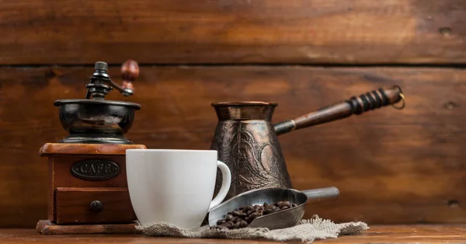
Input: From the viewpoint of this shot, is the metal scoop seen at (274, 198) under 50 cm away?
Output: no
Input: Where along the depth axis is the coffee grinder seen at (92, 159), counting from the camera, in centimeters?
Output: 92 cm.
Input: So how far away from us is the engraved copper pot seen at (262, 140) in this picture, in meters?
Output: Its depth is about 0.98 m.
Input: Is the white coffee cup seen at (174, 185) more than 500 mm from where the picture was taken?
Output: yes
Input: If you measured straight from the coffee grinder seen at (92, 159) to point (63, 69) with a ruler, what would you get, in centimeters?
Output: Close to 24 cm.
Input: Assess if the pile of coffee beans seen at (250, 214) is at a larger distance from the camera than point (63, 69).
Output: no
